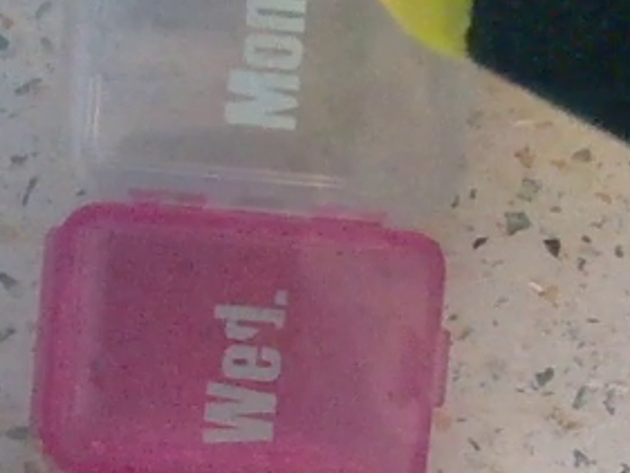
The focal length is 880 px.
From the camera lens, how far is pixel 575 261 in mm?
115

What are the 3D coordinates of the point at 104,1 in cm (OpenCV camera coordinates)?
(-2.6, -2.9, 10.5)

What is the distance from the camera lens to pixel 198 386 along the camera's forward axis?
85mm

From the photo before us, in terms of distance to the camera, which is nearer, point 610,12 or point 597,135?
point 610,12

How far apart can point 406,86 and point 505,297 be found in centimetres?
2.9

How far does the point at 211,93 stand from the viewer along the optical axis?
0.338ft

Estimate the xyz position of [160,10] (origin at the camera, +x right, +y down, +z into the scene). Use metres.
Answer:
(-0.019, -0.027, 0.105)

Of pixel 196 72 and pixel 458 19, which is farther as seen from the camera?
pixel 196 72

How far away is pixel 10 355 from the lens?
0.103 metres

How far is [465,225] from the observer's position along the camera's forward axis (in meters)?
0.113

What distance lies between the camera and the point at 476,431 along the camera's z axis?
113mm

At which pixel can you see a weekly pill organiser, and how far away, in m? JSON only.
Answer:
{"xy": [243, 357], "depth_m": 0.085}

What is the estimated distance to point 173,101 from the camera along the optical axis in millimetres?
104

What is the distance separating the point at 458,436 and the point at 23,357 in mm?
55

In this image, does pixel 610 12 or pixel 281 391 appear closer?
pixel 610 12

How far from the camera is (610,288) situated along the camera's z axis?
116 millimetres

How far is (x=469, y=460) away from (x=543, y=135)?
0.042 metres
